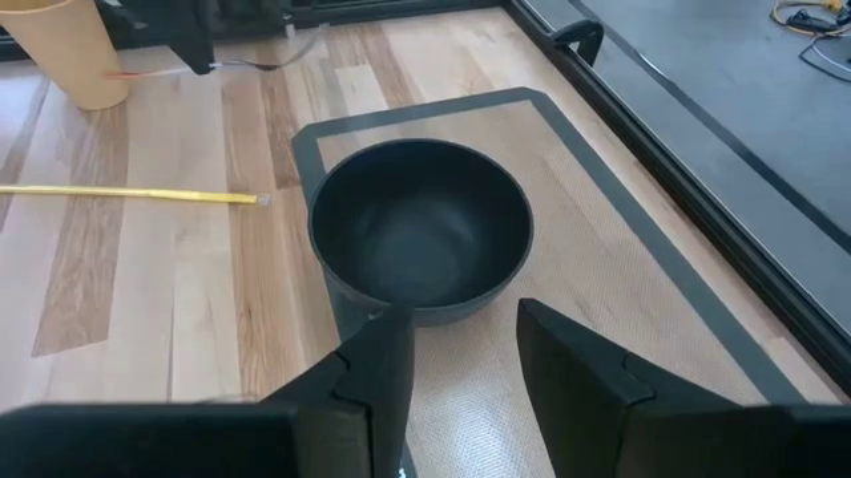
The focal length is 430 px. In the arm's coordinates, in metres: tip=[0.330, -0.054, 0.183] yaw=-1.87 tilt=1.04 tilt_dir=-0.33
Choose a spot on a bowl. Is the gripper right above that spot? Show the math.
Bowl: pixel (419, 233)
Spot straight below the gripper: (428, 475)
Offset right in the picture ≈ -0.008 m
Offset up in the picture ≈ 0.169 m
Picture right, in the arm's axes = (cos(yaw), sin(yaw)) = (cos(-1.87), sin(-1.87)) = (-0.295, -0.956)
Picture up, in the arm's axes = (-sin(yaw), cos(yaw)) = (0.956, -0.295)
Move = offset right × picture right + offset up × picture up = -0.008 × (-0.295, -0.956) + 0.169 × (0.956, -0.295) = (0.164, -0.042) m
Goal = tip + move = (0.330, -0.054) + (0.164, -0.042) = (0.494, -0.096) m
Distance to move = √(0.164² + (-0.042)²) = 0.169 m
Lined up (within 0.02 m)? 0.169 ≥ 0.02, so no
